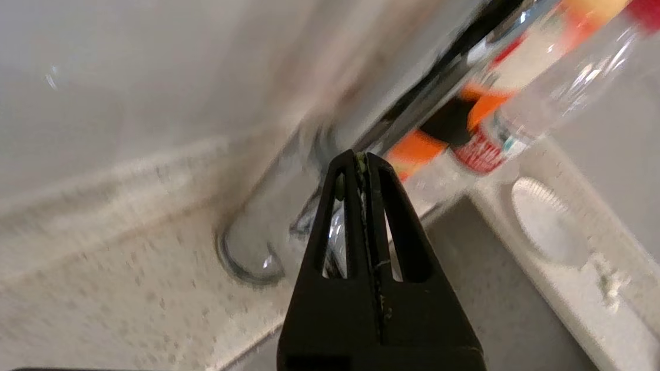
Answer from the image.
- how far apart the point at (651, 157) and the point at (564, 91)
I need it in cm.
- It's about 24.0 cm.
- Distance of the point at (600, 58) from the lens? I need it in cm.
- Around 22.6 cm.
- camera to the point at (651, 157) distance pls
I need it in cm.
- Depth: 39.3 cm.
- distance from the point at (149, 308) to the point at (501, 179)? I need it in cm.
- Close to 37.6 cm.
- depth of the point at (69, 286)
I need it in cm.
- Approximately 18.2 cm.
